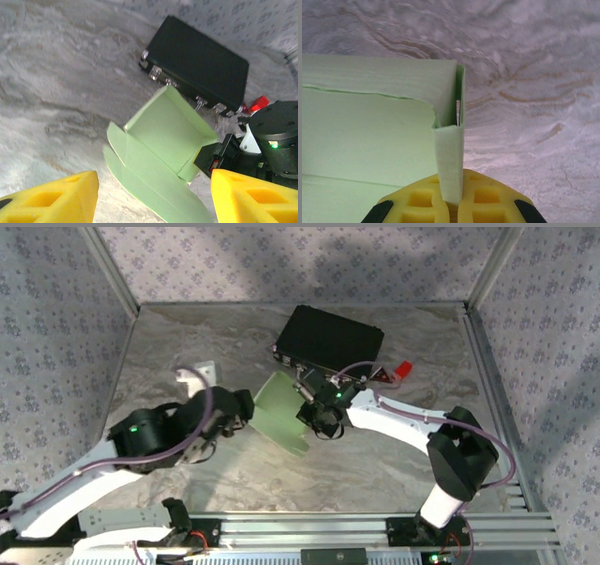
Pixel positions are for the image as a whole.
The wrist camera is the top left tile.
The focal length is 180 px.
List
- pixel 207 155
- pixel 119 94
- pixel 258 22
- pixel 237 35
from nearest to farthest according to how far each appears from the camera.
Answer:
pixel 207 155
pixel 119 94
pixel 258 22
pixel 237 35

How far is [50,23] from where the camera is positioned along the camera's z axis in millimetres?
479

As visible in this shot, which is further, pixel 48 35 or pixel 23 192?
pixel 48 35

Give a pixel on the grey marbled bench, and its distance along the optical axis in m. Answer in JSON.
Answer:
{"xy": [56, 79], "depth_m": 0.421}

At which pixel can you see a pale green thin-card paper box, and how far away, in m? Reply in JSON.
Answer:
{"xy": [163, 130], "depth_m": 0.339}

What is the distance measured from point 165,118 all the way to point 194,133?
6.8 cm

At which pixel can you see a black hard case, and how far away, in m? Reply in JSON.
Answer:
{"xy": [200, 61], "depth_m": 0.499}

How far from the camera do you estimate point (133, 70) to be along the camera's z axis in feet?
1.631

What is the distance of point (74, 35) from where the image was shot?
1.597ft

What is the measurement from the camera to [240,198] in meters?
0.063

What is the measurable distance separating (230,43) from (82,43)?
0.533 metres

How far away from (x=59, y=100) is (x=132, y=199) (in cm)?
26.4

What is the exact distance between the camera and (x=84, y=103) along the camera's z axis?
0.417m

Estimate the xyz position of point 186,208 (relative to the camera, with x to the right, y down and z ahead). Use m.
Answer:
(0.045, 0.127, 0.237)

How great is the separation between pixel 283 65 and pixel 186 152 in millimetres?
666

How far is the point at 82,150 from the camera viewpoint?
374 mm

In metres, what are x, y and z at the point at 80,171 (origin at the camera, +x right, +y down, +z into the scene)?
(-0.140, 0.118, 0.357)

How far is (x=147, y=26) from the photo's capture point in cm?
58.8

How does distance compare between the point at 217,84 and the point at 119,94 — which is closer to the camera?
the point at 119,94

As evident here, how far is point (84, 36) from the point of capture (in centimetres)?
49.6
